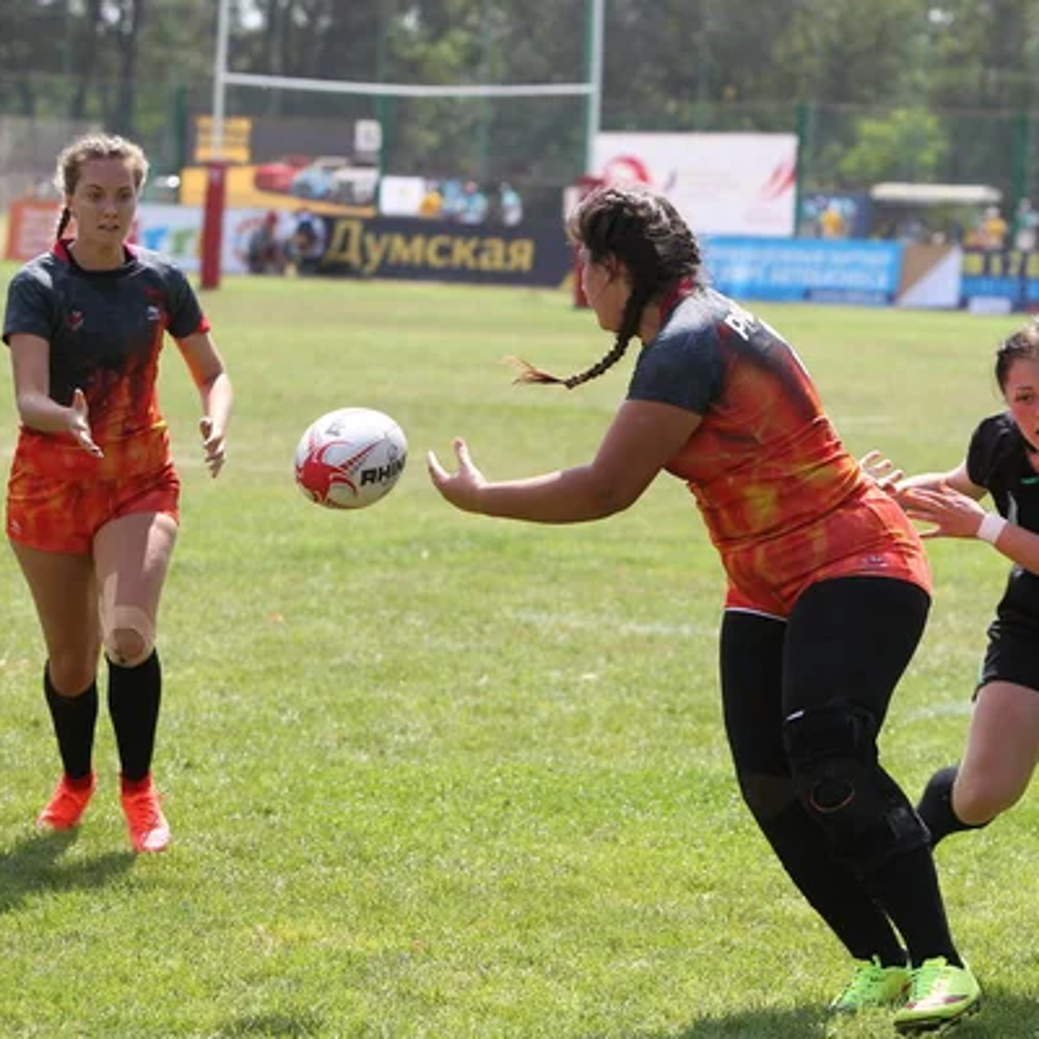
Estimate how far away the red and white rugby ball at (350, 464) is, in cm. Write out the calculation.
Edge pixels: (293, 457), (407, 457)
Real span ≈ 29.1 cm
Apparent span = 407 - 293 = 114 px
Focal length ≈ 2280 px
Distance from the camera = focal length × real span / apparent span = 2280 × 29.1 / 114 = 582.0 cm
